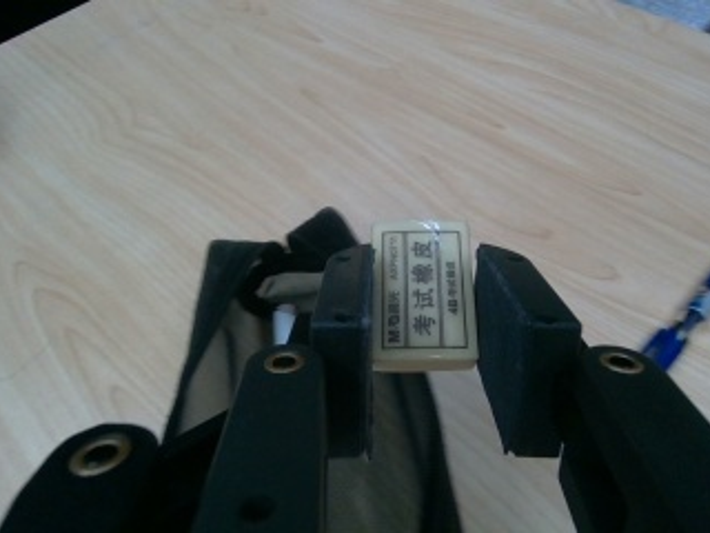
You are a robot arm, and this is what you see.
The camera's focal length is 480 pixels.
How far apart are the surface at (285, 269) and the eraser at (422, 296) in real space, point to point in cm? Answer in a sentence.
The eraser at (422, 296) lies at a distance from the surface at (285, 269) of about 14.9 centimeters.
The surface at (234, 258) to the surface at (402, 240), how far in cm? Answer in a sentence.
The surface at (234, 258) and the surface at (402, 240) are 10.5 centimeters apart.
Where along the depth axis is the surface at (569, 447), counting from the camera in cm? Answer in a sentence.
The picture puts the surface at (569, 447) at a depth of 7.1 centimeters.
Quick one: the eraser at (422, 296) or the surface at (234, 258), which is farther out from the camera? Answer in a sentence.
Depth comparison of the surface at (234, 258) and the eraser at (422, 296): the farther is the surface at (234, 258).
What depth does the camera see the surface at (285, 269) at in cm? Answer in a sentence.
From the lens, the surface at (285, 269) is about 24.9 centimeters away.
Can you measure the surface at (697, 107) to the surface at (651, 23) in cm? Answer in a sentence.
The surface at (697, 107) and the surface at (651, 23) are 10.5 centimeters apart.
